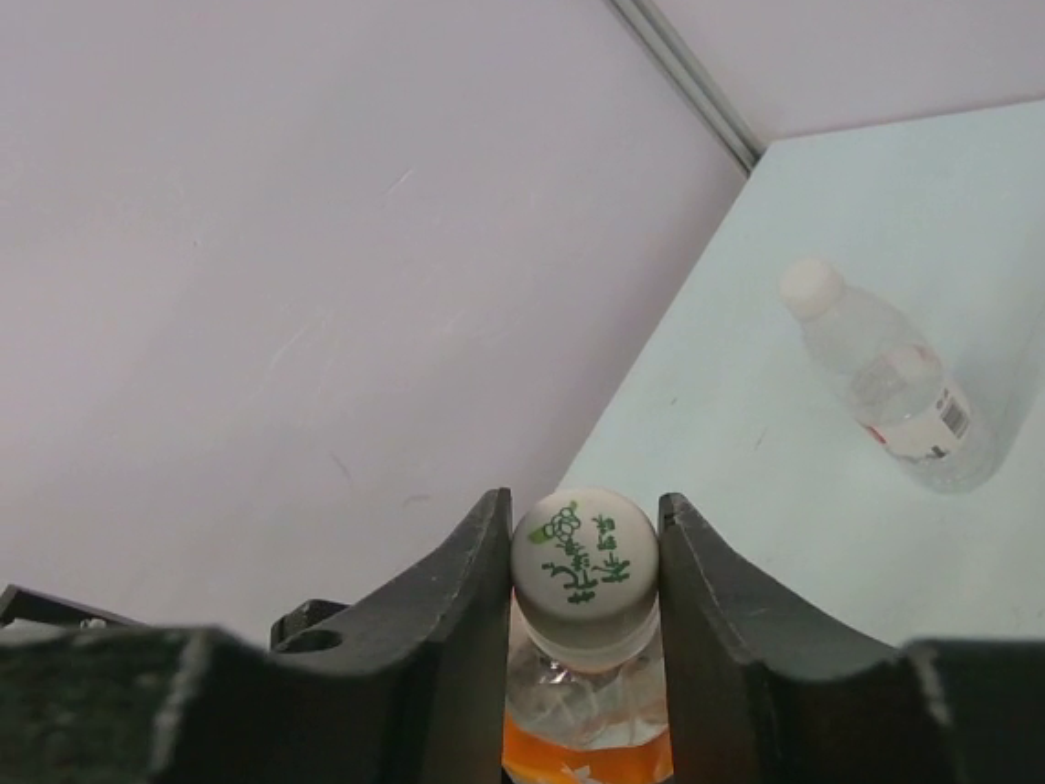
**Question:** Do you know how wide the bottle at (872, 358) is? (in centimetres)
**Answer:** 5.9 centimetres, roughly.

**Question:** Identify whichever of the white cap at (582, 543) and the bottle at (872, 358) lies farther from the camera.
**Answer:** The bottle is further.

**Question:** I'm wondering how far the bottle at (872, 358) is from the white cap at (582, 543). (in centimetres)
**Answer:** Around 33.3 centimetres, point to point.

